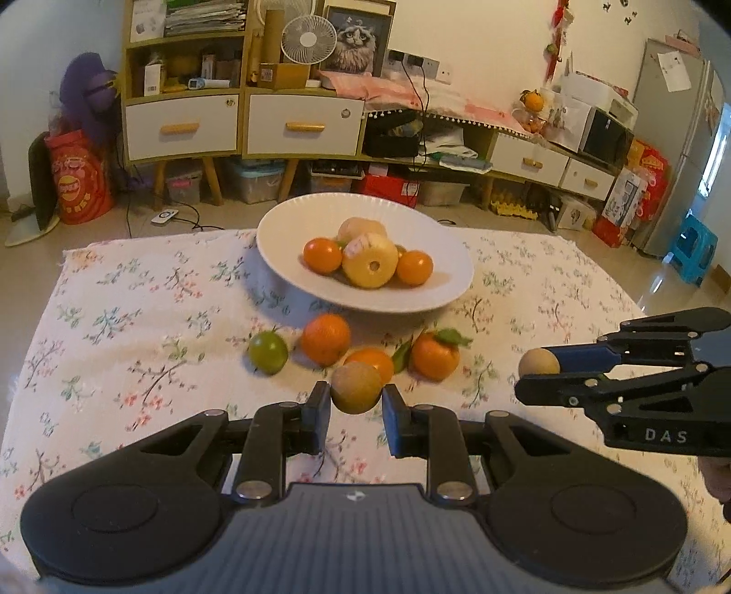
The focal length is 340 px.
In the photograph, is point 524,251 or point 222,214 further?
point 222,214

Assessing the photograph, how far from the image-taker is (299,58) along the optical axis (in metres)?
0.883

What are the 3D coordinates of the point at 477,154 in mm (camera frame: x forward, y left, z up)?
(1172, -480, 618)

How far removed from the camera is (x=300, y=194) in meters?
1.197

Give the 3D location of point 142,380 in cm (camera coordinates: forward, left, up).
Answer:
(20.7, 15.3, -4.9)

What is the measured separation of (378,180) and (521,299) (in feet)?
3.027

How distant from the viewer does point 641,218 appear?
4.821 ft

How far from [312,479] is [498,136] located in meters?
1.350

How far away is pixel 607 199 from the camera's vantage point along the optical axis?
148.6 centimetres

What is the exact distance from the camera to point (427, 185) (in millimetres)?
1248

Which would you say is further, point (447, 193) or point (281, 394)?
point (447, 193)

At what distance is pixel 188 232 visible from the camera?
92.8 cm

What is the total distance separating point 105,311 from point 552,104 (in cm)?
187.0

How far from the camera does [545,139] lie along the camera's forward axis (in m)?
1.322

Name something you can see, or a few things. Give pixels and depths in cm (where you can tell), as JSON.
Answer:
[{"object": "floral cloth", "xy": [136, 329], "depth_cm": 23.5}, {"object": "white plate", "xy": [283, 224], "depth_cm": 33.3}, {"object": "yellow apple", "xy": [370, 266], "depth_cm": 30.6}, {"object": "green citrus", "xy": [268, 353], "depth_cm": 23.1}, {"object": "round brownish-yellow fruit", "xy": [355, 386], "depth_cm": 14.8}, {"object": "blue stool", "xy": [691, 249]}]

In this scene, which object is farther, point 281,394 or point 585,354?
point 281,394

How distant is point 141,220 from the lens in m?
0.945

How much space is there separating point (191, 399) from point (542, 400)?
21.9cm
